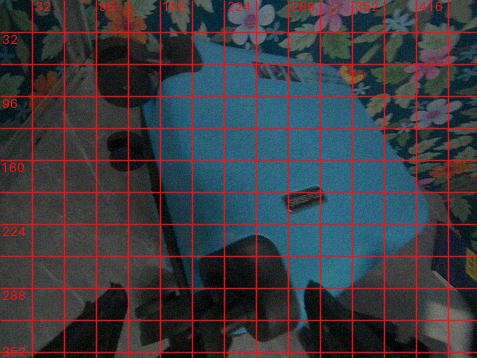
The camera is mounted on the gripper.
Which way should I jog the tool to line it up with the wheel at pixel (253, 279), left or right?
The answer is right.
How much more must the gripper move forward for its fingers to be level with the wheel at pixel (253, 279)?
Estimated 3.8 cm.
